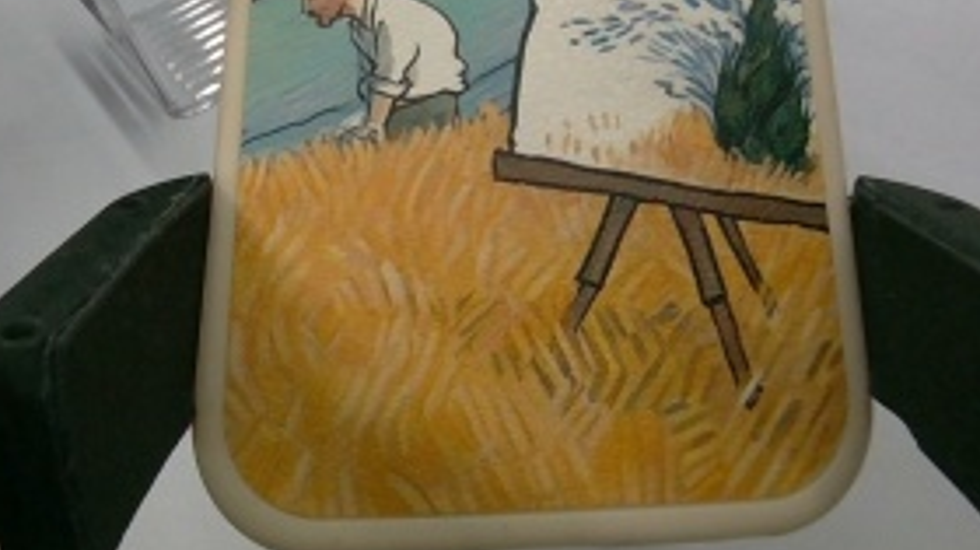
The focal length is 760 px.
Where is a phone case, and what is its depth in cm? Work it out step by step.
Location: (530, 355)
Edge pixels: (218, 152), (838, 152)
Size in the image = 838 − 218 = 620 px
Real size ≈ 7.2 cm
Depth = focal length × real size / size in the image = 760 × 7.2 / 620 = 8.8 cm
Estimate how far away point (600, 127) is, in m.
0.088
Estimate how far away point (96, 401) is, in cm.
6.5
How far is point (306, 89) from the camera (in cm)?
9.1
